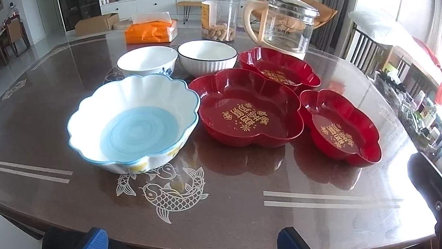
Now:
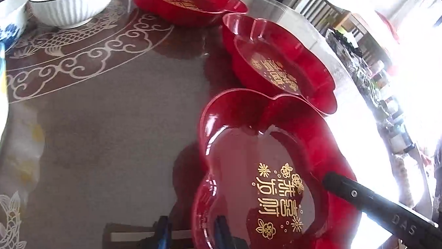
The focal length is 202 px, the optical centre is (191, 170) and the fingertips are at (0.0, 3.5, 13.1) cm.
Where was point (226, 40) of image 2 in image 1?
[304, 117]
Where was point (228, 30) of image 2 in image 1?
[303, 106]
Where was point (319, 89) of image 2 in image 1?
[368, 141]
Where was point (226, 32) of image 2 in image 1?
[303, 109]
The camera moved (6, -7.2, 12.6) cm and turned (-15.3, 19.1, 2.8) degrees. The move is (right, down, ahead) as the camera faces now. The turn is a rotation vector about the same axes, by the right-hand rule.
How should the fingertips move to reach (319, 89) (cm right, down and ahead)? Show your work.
Match in image 1: (368, 141)
Lens distortion: too large to triangulate
Estimated depth: about 22.9 cm
Right of the camera: about 18.2 cm
Down from the camera: about -11.6 cm
From the fingertips = (right, down, depth) - fingertips = (18.2, -11.6, 22.9) - (0.0, 3.5, 13.1) = (18.2, -15.1, 9.8) cm
Would the fingertips close on that exact spot? no
